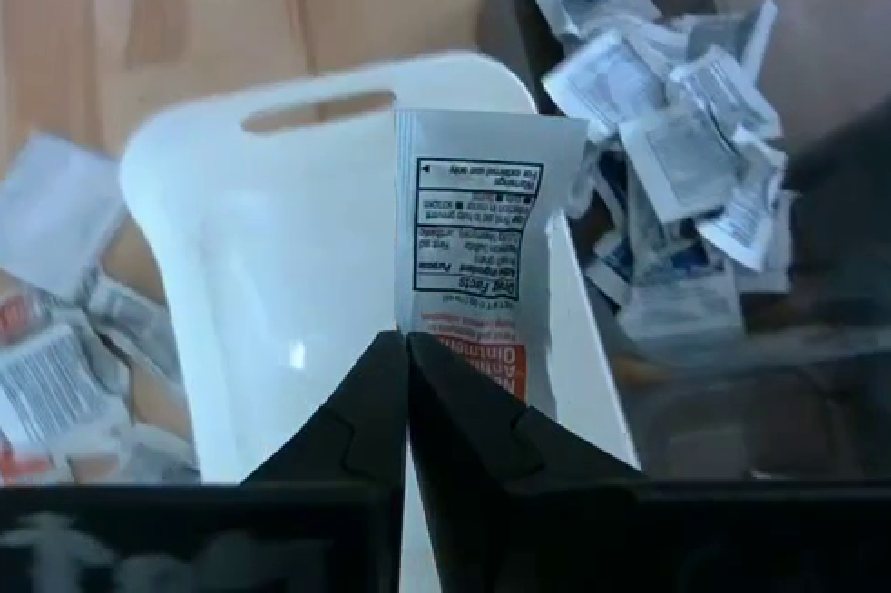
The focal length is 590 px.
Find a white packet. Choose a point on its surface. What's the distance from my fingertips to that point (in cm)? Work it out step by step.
Where the fingertips would meet: at (419, 365), depth: about 10.9 cm
White packet: at (57, 211), depth: about 26.3 cm
Ahead = object depth - fingertip depth = 26.3 - 10.9 = 15.4 cm
Right of the fingertips: about -14.7 cm
Down from the fingertips: about -4.2 cm
Distance = sqrt(ahead^2 + right^2 + down^2) = sqrt(15.4^2 + (-14.7)^2 + (-4.2)^2) = 21.7 cm
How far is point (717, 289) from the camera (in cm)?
24.4
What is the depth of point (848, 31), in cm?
29.2
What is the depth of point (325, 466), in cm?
6.1
